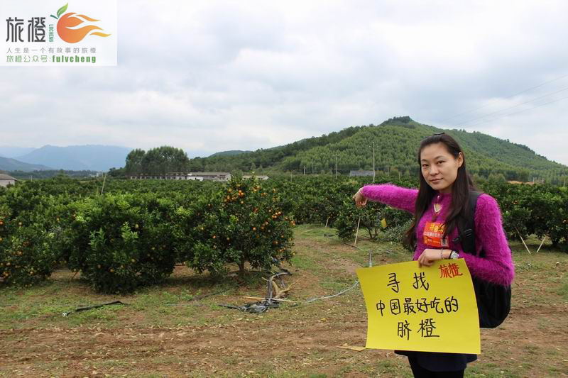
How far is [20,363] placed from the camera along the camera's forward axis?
412cm

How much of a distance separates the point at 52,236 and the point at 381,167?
70.5 meters

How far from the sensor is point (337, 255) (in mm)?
10750

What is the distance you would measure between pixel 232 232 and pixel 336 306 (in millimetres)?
2260

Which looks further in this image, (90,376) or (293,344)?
(293,344)

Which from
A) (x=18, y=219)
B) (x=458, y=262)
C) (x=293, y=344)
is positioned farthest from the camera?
(x=18, y=219)

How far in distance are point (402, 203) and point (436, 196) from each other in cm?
27

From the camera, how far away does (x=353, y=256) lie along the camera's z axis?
1059cm

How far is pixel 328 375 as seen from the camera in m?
3.78

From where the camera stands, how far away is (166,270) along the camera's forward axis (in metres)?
7.44

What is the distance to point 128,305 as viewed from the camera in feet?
20.6

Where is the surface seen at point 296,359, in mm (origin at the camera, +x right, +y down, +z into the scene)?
(135, 1850, 4191)

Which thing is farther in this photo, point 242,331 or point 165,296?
point 165,296

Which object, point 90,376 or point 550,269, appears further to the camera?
point 550,269

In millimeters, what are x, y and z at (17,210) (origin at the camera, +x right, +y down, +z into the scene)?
(-7344, 606, 10633)

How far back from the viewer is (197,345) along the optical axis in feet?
15.1

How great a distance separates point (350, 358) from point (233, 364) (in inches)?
49.6

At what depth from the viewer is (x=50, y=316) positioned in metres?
5.72

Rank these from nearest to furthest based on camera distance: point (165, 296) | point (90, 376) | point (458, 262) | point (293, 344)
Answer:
point (458, 262), point (90, 376), point (293, 344), point (165, 296)

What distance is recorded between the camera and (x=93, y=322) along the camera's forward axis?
5500 mm

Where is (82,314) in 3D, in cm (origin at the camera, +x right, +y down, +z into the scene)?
(-302, 188, 577)

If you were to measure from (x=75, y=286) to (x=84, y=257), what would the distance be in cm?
85

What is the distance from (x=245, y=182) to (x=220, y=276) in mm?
1953
